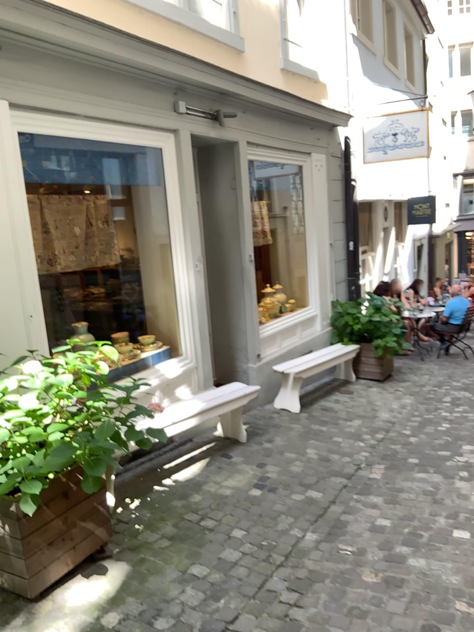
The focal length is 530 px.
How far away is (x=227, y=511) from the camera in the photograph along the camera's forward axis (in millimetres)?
3307

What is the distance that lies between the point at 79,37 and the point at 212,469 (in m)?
3.03

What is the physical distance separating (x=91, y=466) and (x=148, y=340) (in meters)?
2.63

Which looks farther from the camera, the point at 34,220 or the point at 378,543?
the point at 34,220

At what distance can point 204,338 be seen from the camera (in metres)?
4.78

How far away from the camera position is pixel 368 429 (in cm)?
486

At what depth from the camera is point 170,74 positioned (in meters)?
4.03

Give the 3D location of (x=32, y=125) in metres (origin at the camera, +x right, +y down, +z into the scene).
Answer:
(-1.25, -1.14, 3.23)

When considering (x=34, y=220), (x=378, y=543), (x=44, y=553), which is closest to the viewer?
(x=44, y=553)

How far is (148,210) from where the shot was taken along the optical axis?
465 centimetres

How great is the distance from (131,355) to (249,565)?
2.07 metres

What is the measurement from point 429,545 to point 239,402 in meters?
1.81

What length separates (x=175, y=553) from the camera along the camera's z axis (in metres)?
2.80

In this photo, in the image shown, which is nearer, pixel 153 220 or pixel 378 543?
pixel 378 543

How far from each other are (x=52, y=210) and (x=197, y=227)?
4.29 ft

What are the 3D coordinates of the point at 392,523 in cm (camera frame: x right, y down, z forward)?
(91, 123, 312)

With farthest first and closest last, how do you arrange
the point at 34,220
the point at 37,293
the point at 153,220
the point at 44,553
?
the point at 153,220 > the point at 34,220 > the point at 37,293 > the point at 44,553

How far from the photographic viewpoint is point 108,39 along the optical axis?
3426mm

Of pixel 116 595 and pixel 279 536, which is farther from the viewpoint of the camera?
pixel 279 536

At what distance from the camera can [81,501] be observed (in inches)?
102

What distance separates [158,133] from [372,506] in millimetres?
3172

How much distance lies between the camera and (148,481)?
375 centimetres

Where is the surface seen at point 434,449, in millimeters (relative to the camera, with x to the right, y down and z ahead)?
(1602, 1102, 4332)
